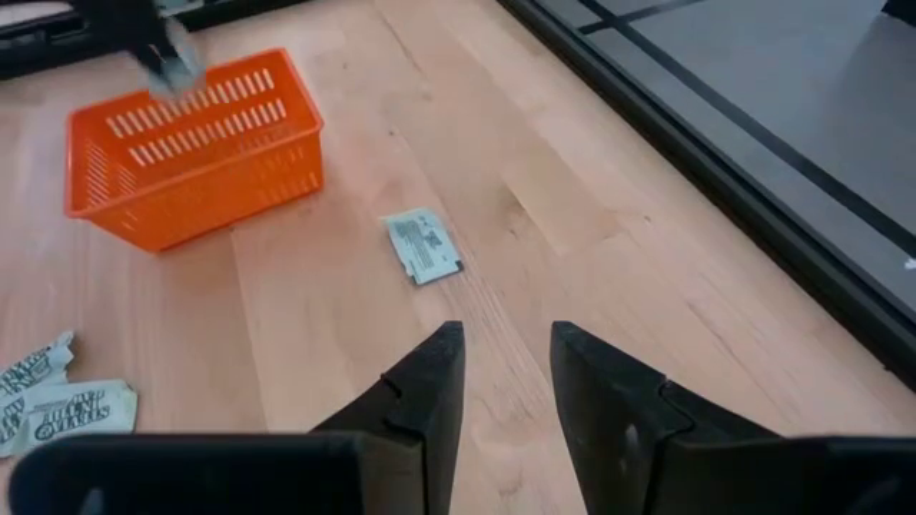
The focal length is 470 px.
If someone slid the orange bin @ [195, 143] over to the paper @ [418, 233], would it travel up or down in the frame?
down

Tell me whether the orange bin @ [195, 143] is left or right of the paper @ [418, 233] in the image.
left

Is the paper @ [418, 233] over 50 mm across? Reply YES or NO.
NO

